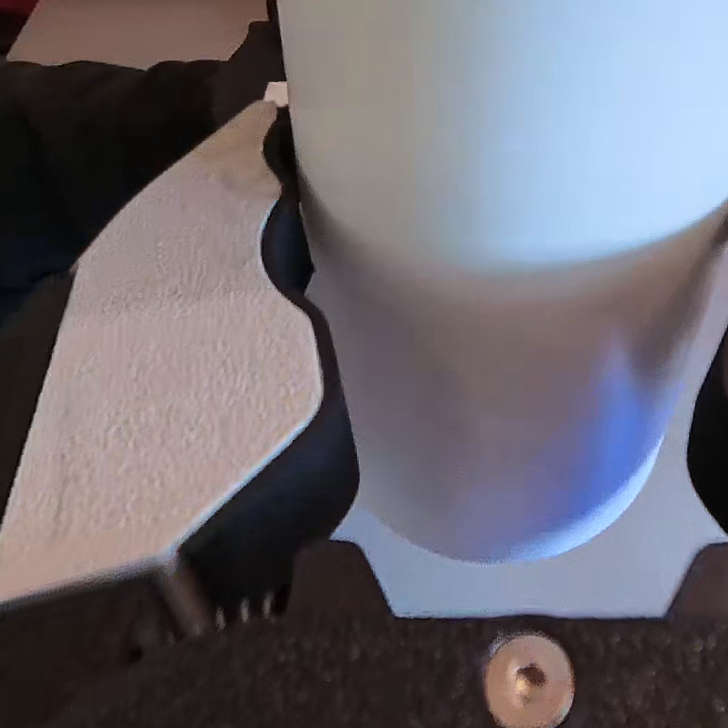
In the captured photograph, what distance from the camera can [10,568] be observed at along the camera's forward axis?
0.242 ft

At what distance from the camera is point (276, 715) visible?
0.191ft

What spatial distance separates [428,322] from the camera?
0.10m

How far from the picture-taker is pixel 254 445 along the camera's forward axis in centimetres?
7.7

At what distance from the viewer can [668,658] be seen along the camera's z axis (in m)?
0.06

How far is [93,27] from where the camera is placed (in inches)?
26.92

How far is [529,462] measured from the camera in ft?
0.41
